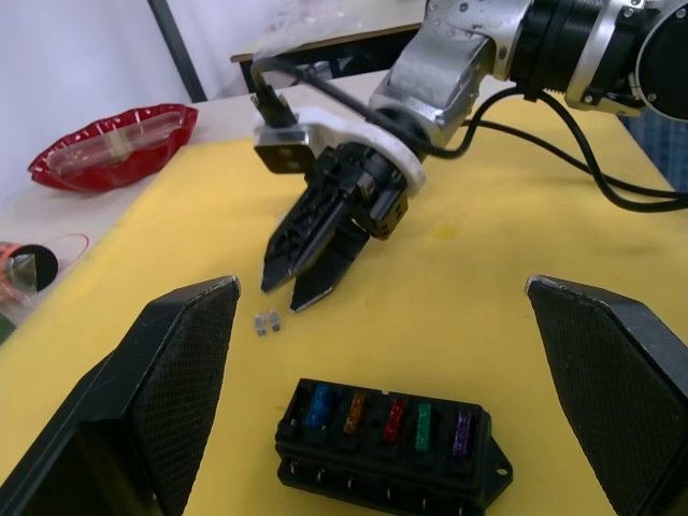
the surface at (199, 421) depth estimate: 8 centimeters
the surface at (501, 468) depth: 18 centimeters
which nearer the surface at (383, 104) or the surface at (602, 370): the surface at (602, 370)
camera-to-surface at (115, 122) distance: 66 centimeters
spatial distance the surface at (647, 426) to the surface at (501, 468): 14 centimeters
